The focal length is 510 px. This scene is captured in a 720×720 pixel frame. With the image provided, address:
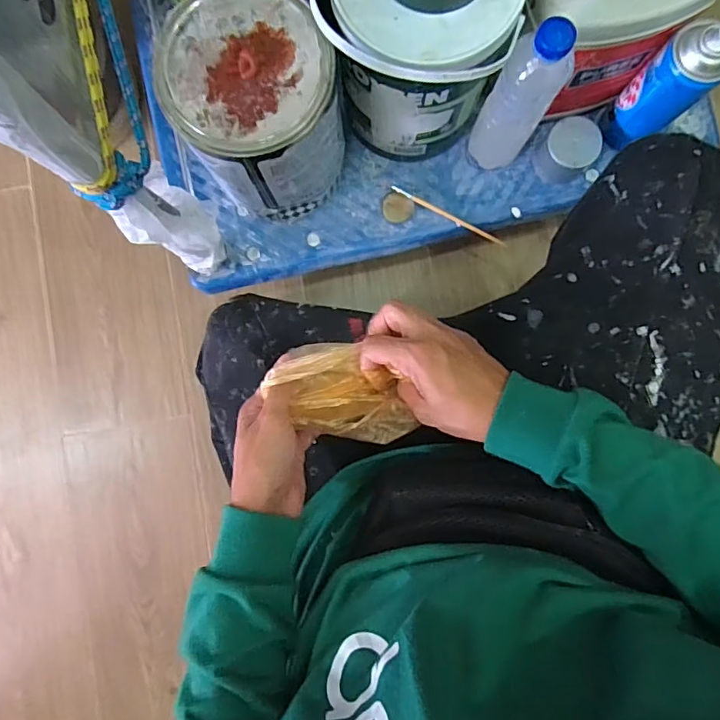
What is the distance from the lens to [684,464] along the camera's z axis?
13.72 inches

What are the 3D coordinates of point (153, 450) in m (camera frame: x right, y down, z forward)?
(-0.316, 0.137, 0.783)

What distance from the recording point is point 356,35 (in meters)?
0.429

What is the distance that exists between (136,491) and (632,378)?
27.03 inches

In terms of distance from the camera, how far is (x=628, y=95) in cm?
55.9

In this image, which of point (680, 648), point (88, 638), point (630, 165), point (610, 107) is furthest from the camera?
point (88, 638)

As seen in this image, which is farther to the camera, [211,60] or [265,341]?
[265,341]

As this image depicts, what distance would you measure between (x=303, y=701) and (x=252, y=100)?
1.502 ft

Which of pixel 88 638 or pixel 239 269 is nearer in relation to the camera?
pixel 239 269

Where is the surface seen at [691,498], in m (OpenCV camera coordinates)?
(0.211, 0.088, 0.336)

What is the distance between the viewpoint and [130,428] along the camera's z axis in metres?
0.784

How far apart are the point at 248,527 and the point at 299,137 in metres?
0.330

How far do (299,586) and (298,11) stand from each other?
50.0 cm

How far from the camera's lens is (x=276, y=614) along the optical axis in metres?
0.374

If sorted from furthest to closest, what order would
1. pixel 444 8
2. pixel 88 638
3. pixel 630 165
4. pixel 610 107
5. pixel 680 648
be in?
pixel 88 638
pixel 610 107
pixel 630 165
pixel 444 8
pixel 680 648

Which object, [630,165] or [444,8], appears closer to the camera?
[444,8]

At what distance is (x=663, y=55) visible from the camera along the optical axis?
0.490 m

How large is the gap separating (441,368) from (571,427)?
9.8 centimetres

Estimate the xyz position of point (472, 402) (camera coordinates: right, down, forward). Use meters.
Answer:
(0.083, 0.031, 0.383)

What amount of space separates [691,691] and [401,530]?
0.202 metres

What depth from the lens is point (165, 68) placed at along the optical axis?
437 millimetres

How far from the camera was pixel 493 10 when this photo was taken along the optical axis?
425 mm

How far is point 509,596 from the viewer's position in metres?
0.329
